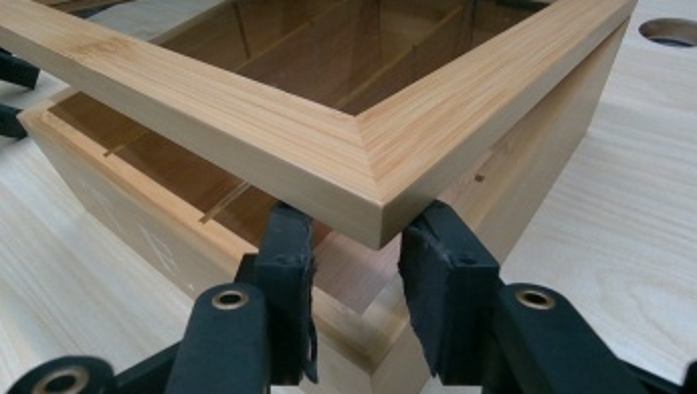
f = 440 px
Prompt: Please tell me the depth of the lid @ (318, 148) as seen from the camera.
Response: Roughly 8.9 cm

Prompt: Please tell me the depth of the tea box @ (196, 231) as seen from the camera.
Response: Roughly 14.8 cm

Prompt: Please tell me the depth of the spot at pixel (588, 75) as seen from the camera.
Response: Roughly 20.8 cm

